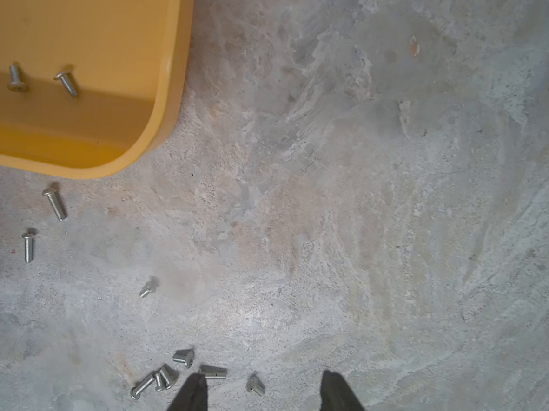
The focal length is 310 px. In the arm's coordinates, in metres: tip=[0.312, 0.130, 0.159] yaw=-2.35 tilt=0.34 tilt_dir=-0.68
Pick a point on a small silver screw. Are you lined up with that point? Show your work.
Small silver screw: pixel (49, 193)
Where the gripper would land: (272, 252)
Offset right in the picture ≈ -0.167 m
Offset up in the picture ≈ 0.042 m
Picture right, in the arm's axes = (cos(yaw), sin(yaw)) = (cos(-2.35), sin(-2.35)) = (-0.703, -0.711)
Picture up, in the arm's axes = (-sin(yaw), cos(yaw)) = (0.711, -0.703)
Move = offset right · picture right + offset up · picture up = -0.167 · (-0.703, -0.711) + 0.042 · (0.711, -0.703) = (0.147, 0.089) m
New position = tip + move = (0.312, 0.130) + (0.147, 0.089) = (0.459, 0.219) m
Distance to move = √(0.147² + 0.089²) = 0.172 m
Lined up (within 0.02 m)? 0.172 ≥ 0.02, so no
